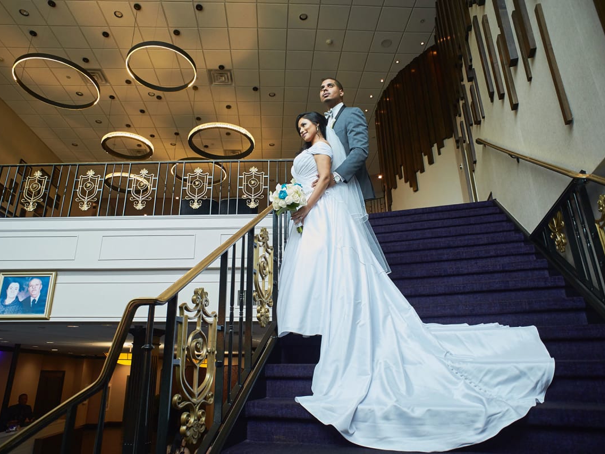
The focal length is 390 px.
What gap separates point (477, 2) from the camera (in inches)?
200

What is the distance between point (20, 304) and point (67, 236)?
112 cm

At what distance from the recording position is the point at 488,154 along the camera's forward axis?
5494 mm

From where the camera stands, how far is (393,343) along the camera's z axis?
199cm

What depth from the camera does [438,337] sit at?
222 centimetres

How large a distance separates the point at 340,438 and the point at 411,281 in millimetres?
1874

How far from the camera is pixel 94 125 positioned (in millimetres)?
11287

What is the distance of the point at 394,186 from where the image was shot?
9826 millimetres

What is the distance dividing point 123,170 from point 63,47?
5.94 meters

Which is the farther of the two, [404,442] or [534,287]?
[534,287]

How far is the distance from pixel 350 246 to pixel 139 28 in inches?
317

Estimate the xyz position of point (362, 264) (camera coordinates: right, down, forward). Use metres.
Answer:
(0.36, 0.23, 2.35)

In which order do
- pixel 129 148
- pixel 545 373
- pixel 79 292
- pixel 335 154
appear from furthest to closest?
pixel 129 148 → pixel 79 292 → pixel 335 154 → pixel 545 373

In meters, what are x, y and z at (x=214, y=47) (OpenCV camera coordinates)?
(-2.01, -4.06, 8.69)

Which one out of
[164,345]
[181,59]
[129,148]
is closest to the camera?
[164,345]

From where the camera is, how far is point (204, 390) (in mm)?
1718

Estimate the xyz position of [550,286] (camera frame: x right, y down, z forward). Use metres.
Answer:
(1.85, 0.44, 2.95)

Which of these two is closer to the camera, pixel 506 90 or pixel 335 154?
pixel 335 154

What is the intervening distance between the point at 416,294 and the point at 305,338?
1.08 meters

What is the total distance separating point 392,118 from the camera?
32.0ft

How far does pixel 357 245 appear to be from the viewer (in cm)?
244

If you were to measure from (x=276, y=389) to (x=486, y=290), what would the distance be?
184 cm

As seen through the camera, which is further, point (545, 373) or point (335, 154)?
point (335, 154)
